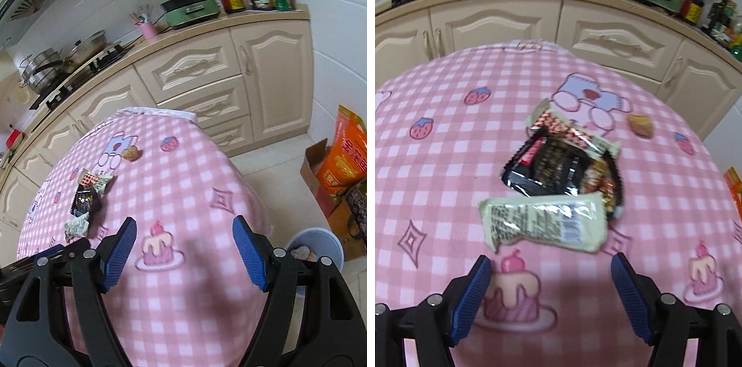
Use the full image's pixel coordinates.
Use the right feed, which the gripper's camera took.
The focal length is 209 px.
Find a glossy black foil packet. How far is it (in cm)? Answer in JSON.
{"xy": [548, 167], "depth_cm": 14.5}
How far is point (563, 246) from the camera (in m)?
0.134
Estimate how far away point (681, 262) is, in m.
0.136
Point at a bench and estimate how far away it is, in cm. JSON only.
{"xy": [389, 167], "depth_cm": 14.3}
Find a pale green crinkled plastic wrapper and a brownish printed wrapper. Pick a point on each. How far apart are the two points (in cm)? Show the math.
Pale green crinkled plastic wrapper: at (545, 223), depth ≈ 12.7 cm
Brownish printed wrapper: at (604, 180), depth ≈ 13.5 cm
Offset across the image ≈ 4.7 cm
Depth offset = 13.5 - 12.7 = 0.8 cm
Straight-line distance = sqrt(offset across the image^2 + depth offset^2) = sqrt(4.7^2 + 0.8^2) = 4.8 cm
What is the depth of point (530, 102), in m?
0.190
